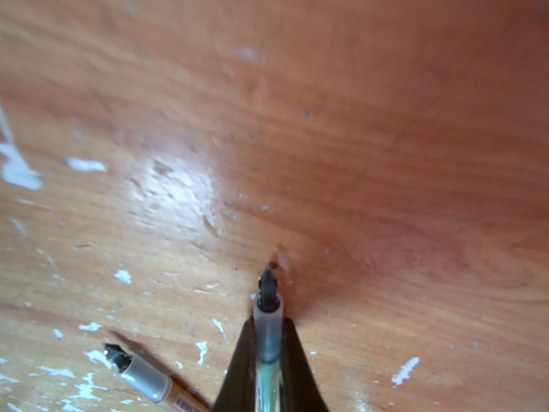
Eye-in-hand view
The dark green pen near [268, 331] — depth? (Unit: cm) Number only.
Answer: 9.2
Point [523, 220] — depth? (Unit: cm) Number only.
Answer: 6.9
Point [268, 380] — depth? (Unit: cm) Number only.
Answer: 10.8
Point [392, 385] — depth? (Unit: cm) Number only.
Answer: 13.0
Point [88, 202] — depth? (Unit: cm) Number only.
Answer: 6.9
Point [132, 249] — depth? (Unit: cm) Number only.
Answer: 7.9
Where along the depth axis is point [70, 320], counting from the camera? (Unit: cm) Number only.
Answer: 10.4
